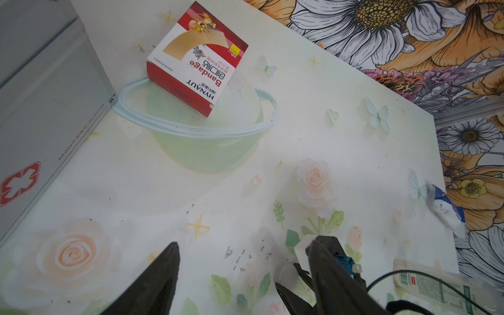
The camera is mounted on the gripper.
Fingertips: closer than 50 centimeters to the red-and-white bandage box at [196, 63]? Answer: yes
